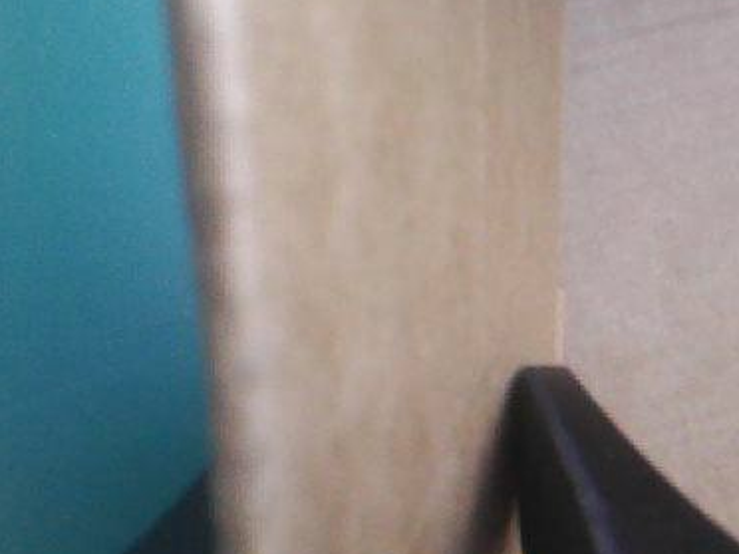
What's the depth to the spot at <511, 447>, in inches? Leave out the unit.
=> 4.8
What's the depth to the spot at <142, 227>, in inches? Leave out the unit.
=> 9.7
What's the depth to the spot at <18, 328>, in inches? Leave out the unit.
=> 9.5
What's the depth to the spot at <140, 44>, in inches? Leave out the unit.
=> 9.8
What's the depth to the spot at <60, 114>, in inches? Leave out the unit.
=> 9.7
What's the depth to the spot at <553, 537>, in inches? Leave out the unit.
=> 3.9
